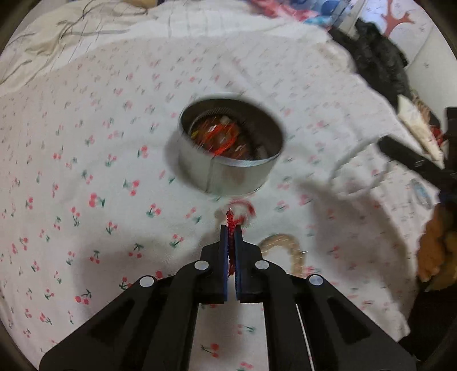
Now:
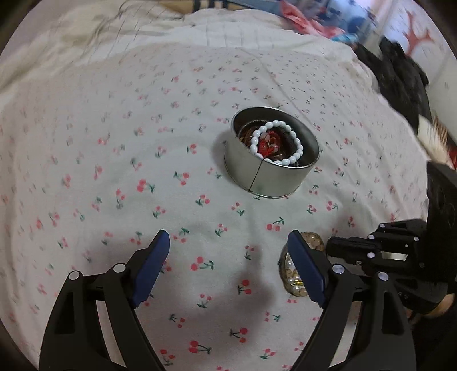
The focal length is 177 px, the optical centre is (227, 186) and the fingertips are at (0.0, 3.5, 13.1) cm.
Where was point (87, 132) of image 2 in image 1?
[43, 148]
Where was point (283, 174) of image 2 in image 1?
[242, 170]
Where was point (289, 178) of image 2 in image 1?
[251, 173]
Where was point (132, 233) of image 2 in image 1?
[90, 251]
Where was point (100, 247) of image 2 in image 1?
[66, 267]
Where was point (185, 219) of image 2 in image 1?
[137, 233]
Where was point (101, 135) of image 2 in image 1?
[55, 150]
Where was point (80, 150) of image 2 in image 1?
[39, 168]
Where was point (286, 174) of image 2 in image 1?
[246, 170]
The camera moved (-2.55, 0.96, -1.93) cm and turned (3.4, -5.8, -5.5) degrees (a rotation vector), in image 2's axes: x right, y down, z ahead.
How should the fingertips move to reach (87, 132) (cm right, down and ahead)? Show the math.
Match in image 1: (43, 148)
Lens distortion: too large to triangulate
Depth by eye ≈ 16.2 cm
Right of the camera ≈ -17.6 cm
Down from the camera ≈ -6.8 cm
From the fingertips = (right, down, depth) − fingertips = (-17.6, -6.8, 16.2) − (0.0, 3.5, 13.1) = (-17.6, -10.3, 3.1) cm
Between the fingers? no
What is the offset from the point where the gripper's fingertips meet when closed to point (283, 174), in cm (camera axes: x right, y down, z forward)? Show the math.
Match in image 1: (242, 170)
Lens distortion: too large to triangulate
Depth by eye ≈ 15.1 cm
Right of the camera ≈ 5.0 cm
Down from the camera ≈ -1.1 cm
From the fingertips = (right, down, depth) − fingertips = (5.0, -1.1, 15.1) − (0.0, 3.5, 13.1) = (5.0, -4.6, 2.0) cm
Between the fingers? no
